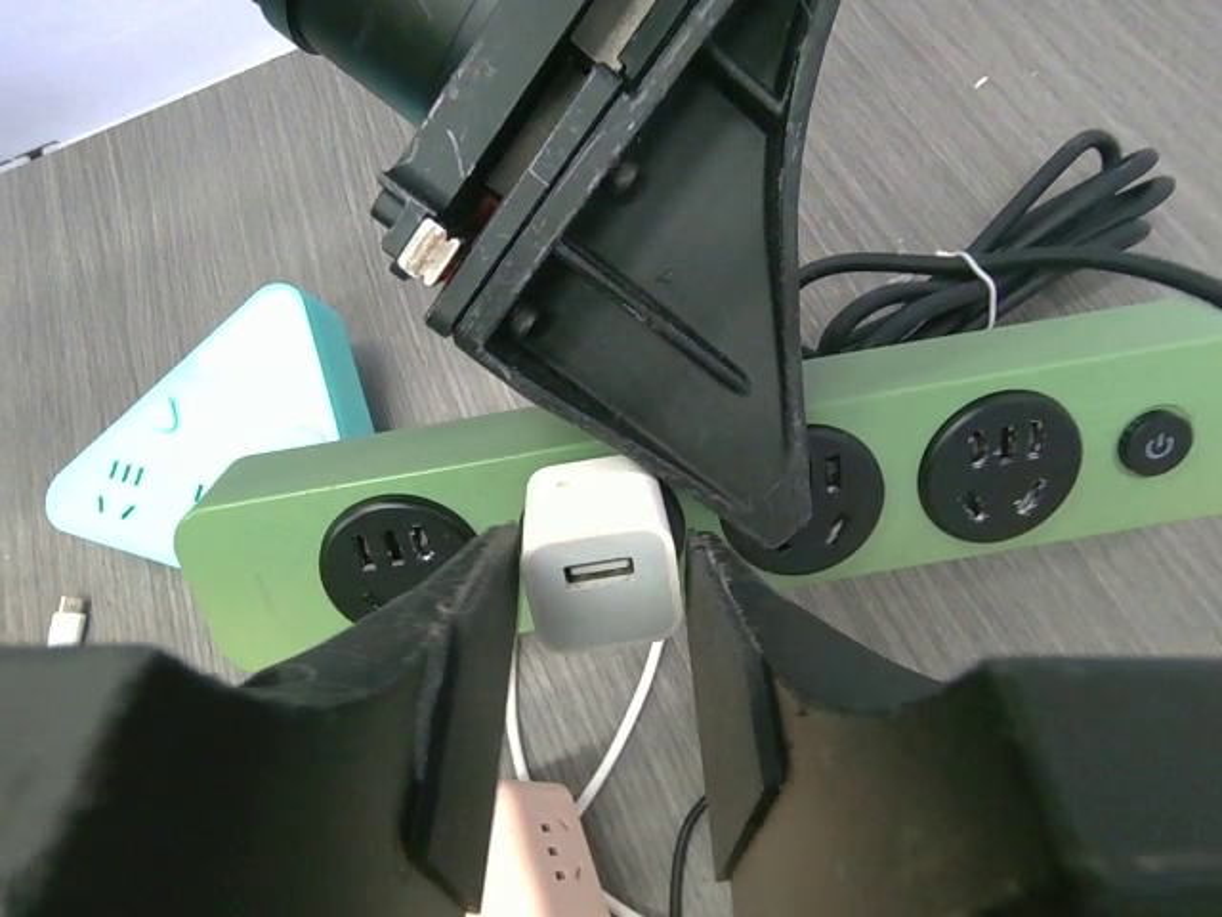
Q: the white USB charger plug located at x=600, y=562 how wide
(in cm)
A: 2.7
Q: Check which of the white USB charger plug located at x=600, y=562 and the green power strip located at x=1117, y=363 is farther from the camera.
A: green power strip
